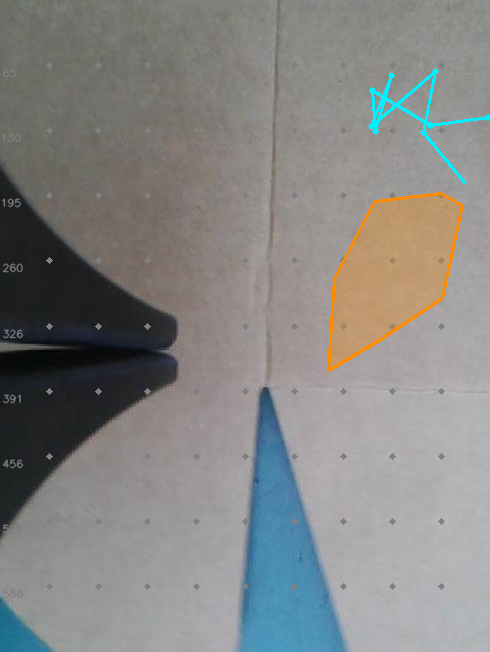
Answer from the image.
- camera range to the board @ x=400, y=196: 19.0 cm
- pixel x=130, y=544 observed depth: 19.7 cm
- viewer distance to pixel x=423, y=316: 18.9 cm
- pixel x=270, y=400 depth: 19.5 cm
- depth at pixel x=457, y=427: 18.8 cm
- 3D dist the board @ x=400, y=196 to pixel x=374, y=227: 1.3 cm
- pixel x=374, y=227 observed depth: 19.1 cm
